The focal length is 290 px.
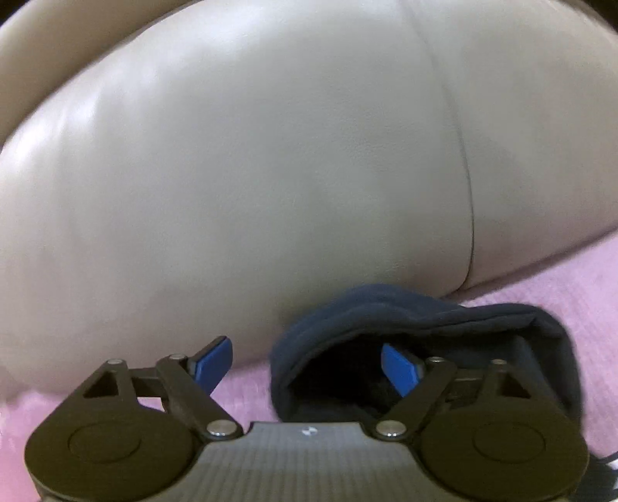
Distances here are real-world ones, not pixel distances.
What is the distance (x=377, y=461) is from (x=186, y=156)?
18.7cm

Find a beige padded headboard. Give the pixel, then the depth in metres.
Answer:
[270,154], 0.166 metres

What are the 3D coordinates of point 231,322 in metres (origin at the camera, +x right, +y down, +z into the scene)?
(-0.062, 0.040, 0.216)

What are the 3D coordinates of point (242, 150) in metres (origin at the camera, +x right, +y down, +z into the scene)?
(-0.043, -0.076, 0.164)

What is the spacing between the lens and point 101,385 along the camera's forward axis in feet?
0.24

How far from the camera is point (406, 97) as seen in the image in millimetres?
157

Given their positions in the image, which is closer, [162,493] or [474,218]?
[162,493]

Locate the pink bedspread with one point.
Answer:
[579,278]

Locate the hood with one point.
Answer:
[425, 320]

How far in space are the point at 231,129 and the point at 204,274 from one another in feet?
0.33

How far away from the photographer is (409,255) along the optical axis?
0.20 meters

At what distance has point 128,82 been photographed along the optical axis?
0.14m

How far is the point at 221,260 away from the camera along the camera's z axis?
0.19m

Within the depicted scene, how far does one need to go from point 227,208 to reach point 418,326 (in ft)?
0.43

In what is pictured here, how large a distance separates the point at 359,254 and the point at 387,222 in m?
0.03

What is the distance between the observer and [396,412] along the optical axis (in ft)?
0.22

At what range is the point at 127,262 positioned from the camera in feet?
0.60

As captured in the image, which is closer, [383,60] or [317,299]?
[383,60]

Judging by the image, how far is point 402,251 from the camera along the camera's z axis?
0.643ft
